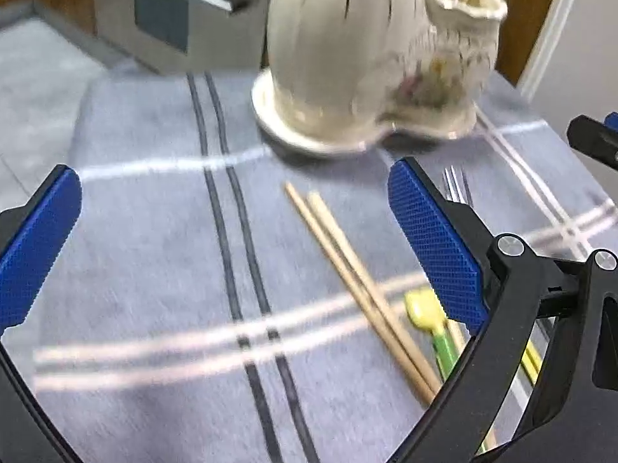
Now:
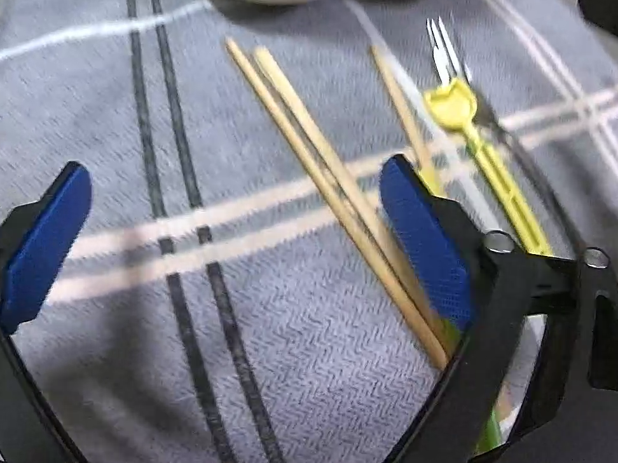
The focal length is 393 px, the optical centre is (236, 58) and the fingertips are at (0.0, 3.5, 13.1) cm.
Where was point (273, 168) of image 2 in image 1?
[323, 288]
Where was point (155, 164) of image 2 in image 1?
[234, 282]
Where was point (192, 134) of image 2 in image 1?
[262, 260]
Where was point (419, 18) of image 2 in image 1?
[436, 164]
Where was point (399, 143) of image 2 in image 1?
[416, 268]
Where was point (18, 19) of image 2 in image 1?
[99, 142]
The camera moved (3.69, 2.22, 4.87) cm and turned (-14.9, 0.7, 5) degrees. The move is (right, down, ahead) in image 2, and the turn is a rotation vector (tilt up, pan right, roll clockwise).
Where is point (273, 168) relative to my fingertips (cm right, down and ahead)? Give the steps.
In image 1: (323, 288)
Lens distortion: too large to triangulate
Depth ≈ 15.4 cm
Right of the camera ≈ 1.5 cm
Down from the camera ≈ 4.5 cm
From the fingertips = (right, down, depth) - fingertips = (1.5, 4.5, 15.4) - (0.0, 3.5, 13.1) = (1.5, 1.0, 2.3) cm
Is that point where the fingertips would close? no
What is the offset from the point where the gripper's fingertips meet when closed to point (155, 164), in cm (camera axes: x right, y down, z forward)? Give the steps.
In image 1: (234, 282)
Lens distortion: noticeable, but triangulation still works here
With the camera's turn undone = (234, 282) rotated by (14.9, -0.7, -5) degrees = (243, 161)
Parallax in x = 243 - 155 = 88 px
Pixels from centre = 243 - 236 = 7 px
Depth = (focal length × move right - pixels from centre × move ahead) / parallax = (393 × 3.69 - 7 × 4.87) / 88 = (1450.17 - 34.09) / 88 = 1416.08 / 88 = 16.1 cm
Right of the camera ≈ -3.5 cm
Down from the camera ≈ 4.5 cm
From the fingertips = (right, down, depth) - fingertips = (-3.5, 4.5, 16.1) - (0.0, 3.5, 13.1) = (-3.5, 1.0, 3.0) cm
Is that point where the fingertips would close? no
